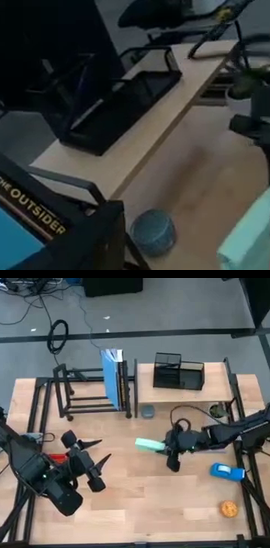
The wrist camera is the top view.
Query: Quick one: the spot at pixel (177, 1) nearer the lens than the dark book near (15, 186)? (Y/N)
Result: N
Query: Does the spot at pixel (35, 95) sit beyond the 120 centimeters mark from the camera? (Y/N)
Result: N
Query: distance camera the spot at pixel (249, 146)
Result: 61.1 centimeters
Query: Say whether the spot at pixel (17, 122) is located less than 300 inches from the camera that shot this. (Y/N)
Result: Y
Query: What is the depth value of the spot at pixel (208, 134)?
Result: 68.6 centimeters
